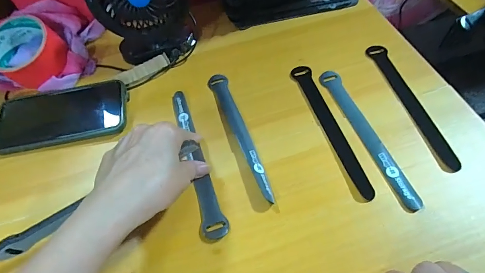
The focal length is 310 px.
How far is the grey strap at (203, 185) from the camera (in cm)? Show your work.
Endpoints: (181, 91), (217, 240)
True size ≈ 17.7 cm
Size in pixels = √((217 - 181)² + (240 - 91)²) = 153 px
Distance = focal length · true size / size in pixels = 310 · 17.7 / 153 = 35.9 cm
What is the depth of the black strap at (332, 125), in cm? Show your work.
Endpoints: (297, 66), (372, 198)
True size ≈ 18.0 cm
Size in pixels = √((372 - 297)² + (198 - 66)²) = 152 px
Distance = focal length · true size / size in pixels = 310 · 18.0 / 152 = 36.7 cm
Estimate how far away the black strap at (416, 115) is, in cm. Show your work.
Endpoints: (372, 46), (455, 172)
True size ≈ 18.2 cm
Size in pixels = √((455 - 372)² + (172 - 46)²) = 151 px
Distance = focal length · true size / size in pixels = 310 · 18.2 / 151 = 37.4 cm
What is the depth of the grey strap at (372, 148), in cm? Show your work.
Endpoints: (324, 72), (417, 211)
True size ≈ 19.2 cm
Size in pixels = √((417 - 324)² + (211 - 72)²) = 167 px
Distance = focal length · true size / size in pixels = 310 · 19.2 / 167 = 35.6 cm
